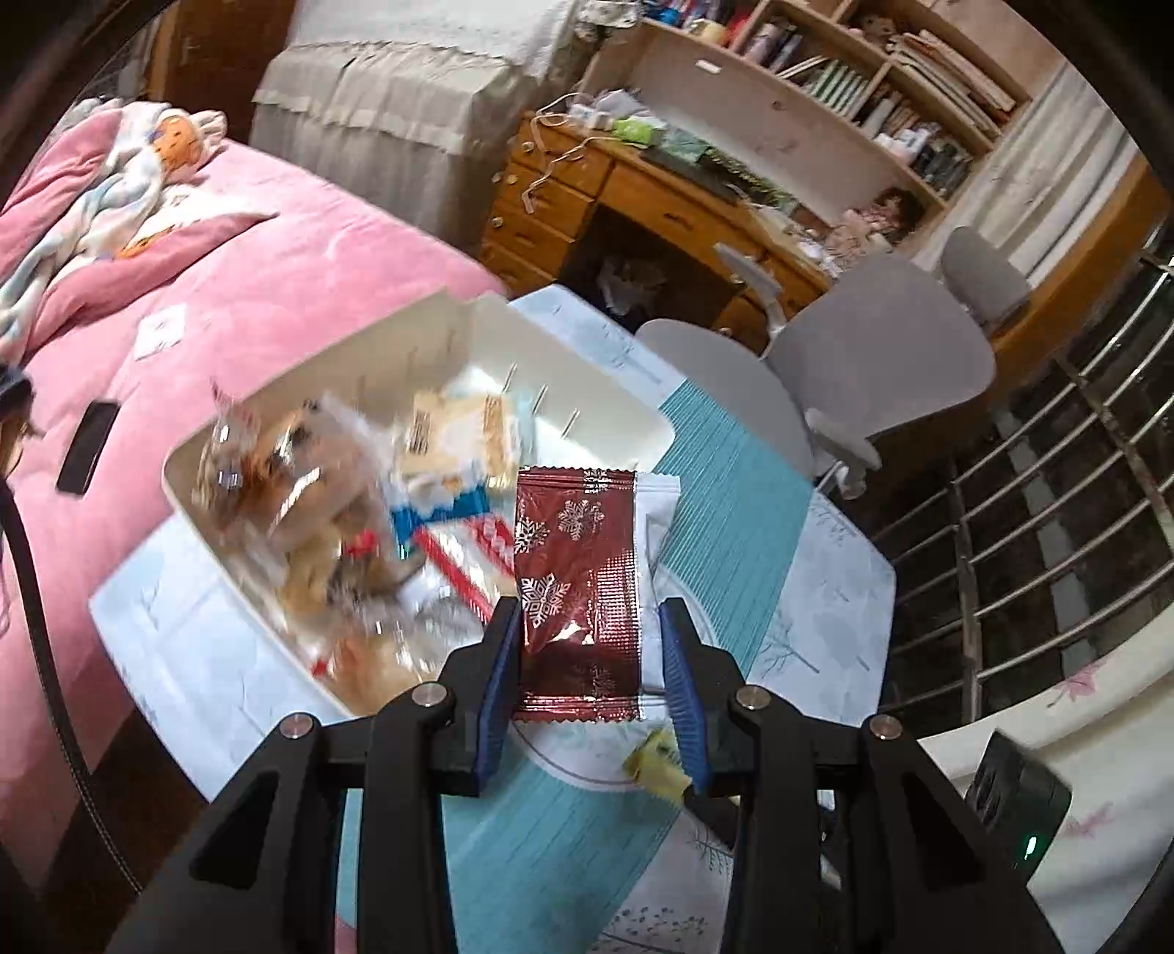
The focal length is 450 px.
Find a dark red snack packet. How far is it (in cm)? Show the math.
Pixel: (577, 518)
Edge pixels: (519, 594), (637, 593)
Span in pixels = √((637 - 519)² + (594 - 593)²) = 118 px
Physical span ≈ 3.0 cm
Distance = focal length × physical span / span in pixels = 450 × 3.0 / 118 = 11.4 cm
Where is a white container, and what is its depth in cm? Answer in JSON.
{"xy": [438, 343], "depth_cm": 39.9}
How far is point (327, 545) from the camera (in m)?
0.241
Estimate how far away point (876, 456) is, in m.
0.671
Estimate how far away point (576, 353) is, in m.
0.367
